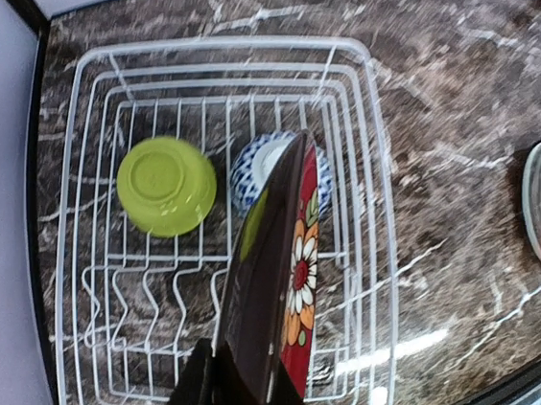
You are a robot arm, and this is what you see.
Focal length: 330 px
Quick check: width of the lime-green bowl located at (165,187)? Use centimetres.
10.4 cm
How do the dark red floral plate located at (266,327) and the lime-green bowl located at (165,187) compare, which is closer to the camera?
the dark red floral plate
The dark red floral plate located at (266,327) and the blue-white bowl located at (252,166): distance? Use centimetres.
26.8 cm
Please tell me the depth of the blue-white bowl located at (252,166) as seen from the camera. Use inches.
12.9 in
